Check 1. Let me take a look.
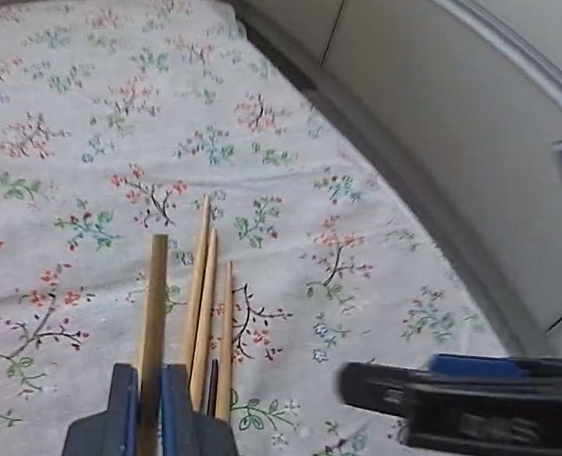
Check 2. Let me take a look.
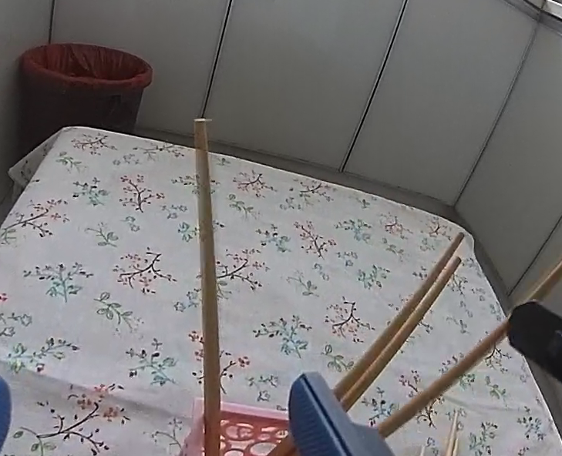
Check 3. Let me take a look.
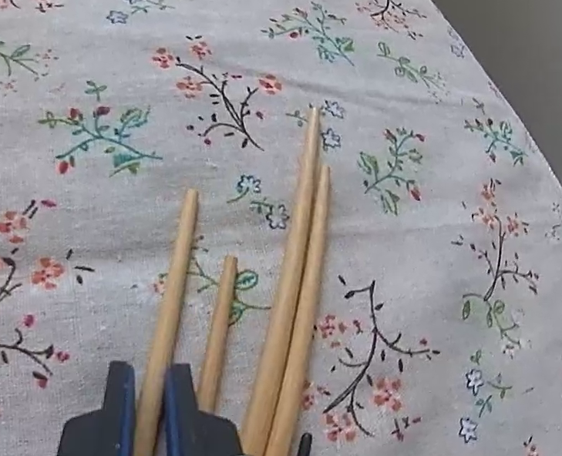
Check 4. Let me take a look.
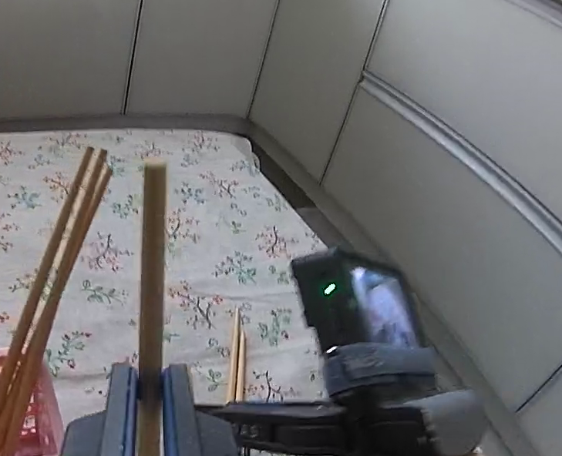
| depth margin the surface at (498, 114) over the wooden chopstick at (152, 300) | 67.0cm |
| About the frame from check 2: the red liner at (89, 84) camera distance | 74.6cm |
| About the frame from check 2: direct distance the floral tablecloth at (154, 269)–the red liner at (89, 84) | 49.2cm |
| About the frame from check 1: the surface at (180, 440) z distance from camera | 8.1cm |
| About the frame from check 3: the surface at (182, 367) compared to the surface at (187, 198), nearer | the surface at (182, 367) |
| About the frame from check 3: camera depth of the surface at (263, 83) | 19.0cm |
